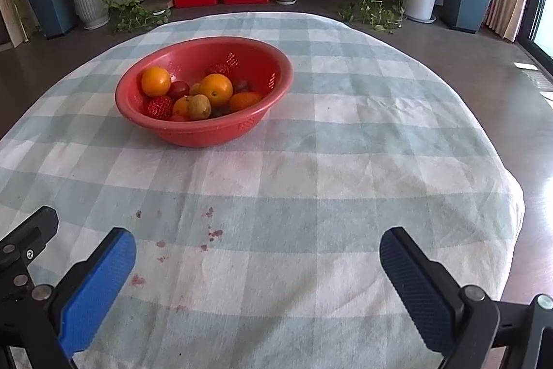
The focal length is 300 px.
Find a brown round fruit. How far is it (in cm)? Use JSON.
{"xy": [200, 109], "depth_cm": 29.2}
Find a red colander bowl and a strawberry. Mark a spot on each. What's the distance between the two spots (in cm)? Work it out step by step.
Red colander bowl: pixel (251, 60), depth: about 37.0 cm
Strawberry: pixel (159, 107), depth: about 31.7 cm
Gap in the image plane: about 12.0 cm
Depth gap = 37.0 - 31.7 = 5.3 cm
Total distance = sqrt(gap in the image plane^2 + depth gap^2) = sqrt(12.0^2 + 5.3^2) = 13.1 cm
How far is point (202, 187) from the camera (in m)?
0.27
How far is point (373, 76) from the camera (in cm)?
39.4
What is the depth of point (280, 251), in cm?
22.3
